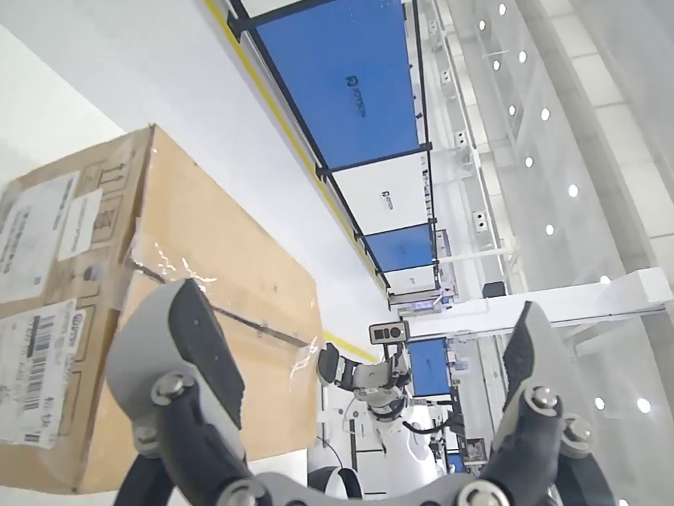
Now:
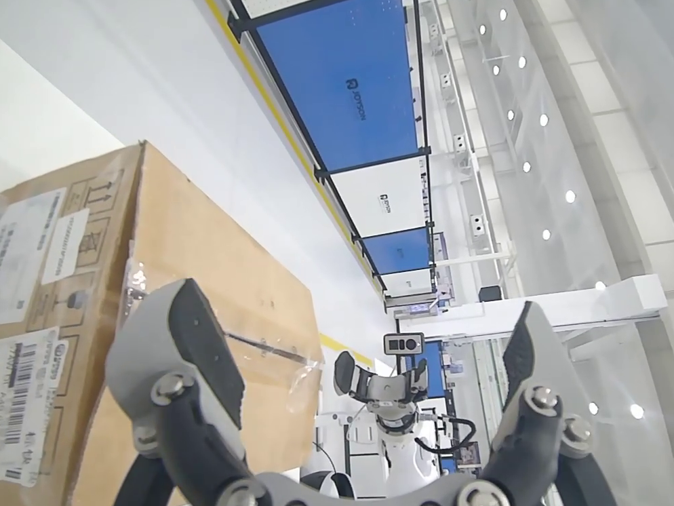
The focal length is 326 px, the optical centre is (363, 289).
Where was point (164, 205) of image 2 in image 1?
[173, 187]
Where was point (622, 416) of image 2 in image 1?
[629, 411]
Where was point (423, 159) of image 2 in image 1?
[424, 155]
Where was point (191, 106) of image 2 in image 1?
[193, 106]
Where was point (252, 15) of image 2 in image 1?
[251, 14]
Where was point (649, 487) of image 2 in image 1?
[657, 481]
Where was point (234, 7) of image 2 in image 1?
[234, 6]
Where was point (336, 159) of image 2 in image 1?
[337, 156]
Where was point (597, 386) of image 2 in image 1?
[603, 381]
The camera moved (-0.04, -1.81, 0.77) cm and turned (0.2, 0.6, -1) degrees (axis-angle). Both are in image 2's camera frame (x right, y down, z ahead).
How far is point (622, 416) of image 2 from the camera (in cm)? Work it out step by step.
Match in image 1: (629, 411)
Lens distortion: too large to triangulate
Estimated depth ≈ 516.2 cm
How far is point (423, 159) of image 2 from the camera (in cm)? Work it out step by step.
Match in image 1: (424, 155)
Lens distortion: small
Without the rotation = (424, 155) rotated by (-0.2, -0.6, 1) degrees = (423, 158)
Disparity in y = 158 - 159 = -1 px, too small to triangulate
Estimated depth ≈ 321.0 cm
